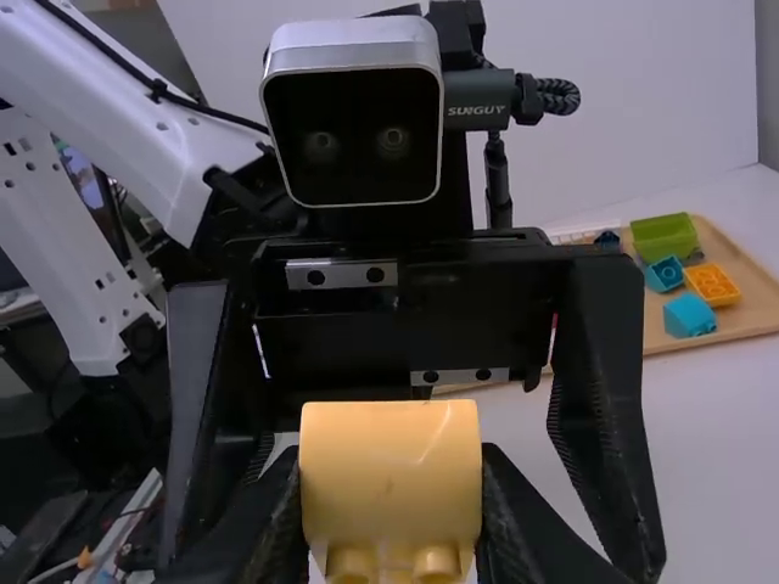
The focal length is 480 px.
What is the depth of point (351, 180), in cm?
11.8
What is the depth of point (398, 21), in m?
0.11
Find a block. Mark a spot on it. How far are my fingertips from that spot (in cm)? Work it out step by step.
Where the fingertips would meet: at (394, 472), depth ≈ 9.5 cm
Block: at (688, 316), depth ≈ 44.5 cm
Forward = object depth − fingertip depth = 44.5 − 9.5 = 35.0 cm
Right of the fingertips ≈ 27.9 cm
Down from the fingertips ≈ -1.7 cm
Total distance = √(forward² + right² + down²) = √(35.0² + 27.9² + (-1.7)²) = 44.8 cm
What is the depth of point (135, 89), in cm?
24.5
